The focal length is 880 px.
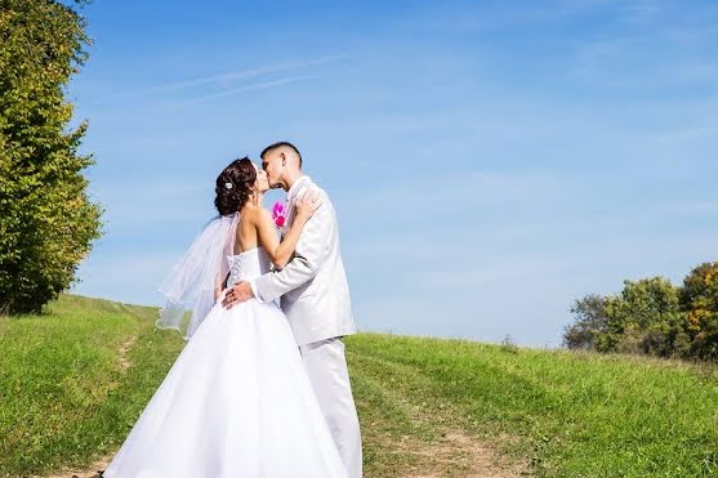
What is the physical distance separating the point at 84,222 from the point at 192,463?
1348 inches

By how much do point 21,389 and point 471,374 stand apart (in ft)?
29.6

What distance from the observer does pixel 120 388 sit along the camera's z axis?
17.5 metres

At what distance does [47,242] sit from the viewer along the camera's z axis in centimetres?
3591

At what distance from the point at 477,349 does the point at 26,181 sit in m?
18.0

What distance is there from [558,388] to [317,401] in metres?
7.96

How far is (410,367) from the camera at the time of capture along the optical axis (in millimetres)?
21554

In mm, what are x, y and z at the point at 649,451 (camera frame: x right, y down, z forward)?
(3667, 2693, 10843)

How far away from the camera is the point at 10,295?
38055 mm

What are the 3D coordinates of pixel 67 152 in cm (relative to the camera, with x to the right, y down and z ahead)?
(-1176, -350, 3693)

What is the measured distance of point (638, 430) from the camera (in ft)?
39.7

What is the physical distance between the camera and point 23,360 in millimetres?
17505

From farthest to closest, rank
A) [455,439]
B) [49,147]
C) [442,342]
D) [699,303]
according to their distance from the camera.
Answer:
[699,303] → [49,147] → [442,342] → [455,439]

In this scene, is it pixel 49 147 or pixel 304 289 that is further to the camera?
pixel 49 147

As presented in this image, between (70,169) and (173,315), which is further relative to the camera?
(70,169)

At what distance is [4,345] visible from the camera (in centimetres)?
1914

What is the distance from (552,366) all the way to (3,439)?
1143cm

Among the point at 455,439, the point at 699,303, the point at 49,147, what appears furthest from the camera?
the point at 699,303

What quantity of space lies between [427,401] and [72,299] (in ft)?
182

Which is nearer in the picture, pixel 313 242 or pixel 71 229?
pixel 313 242

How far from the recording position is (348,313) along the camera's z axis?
30.4ft

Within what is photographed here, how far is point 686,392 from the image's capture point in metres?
15.0

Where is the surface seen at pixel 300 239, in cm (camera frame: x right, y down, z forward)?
(-57, 0, 881)
